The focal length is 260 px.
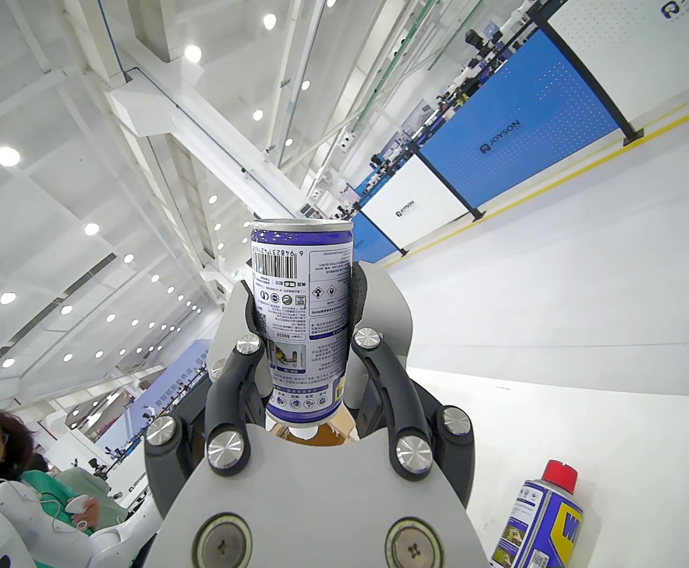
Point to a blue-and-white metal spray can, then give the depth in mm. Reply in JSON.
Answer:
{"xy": [300, 333], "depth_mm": 116}

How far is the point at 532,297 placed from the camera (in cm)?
143.6

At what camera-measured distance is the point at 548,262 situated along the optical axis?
151.2 cm

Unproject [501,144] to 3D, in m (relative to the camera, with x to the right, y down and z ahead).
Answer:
(1.658, -1.279, 2.234)

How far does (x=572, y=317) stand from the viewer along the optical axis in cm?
114.5

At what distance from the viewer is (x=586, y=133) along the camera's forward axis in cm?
175.8

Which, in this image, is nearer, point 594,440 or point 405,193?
point 594,440

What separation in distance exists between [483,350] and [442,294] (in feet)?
2.986

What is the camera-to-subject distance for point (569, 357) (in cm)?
103.5

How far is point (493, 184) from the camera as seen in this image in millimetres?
2542

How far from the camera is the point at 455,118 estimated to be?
233.3cm

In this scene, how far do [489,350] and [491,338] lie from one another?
3.31 inches

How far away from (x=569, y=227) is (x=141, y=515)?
248.4 centimetres

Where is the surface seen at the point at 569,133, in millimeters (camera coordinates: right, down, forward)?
(1976, -1201, 1834)

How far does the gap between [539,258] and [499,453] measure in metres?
1.721

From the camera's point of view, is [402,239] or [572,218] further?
[402,239]

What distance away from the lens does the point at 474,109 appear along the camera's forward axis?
2.179m
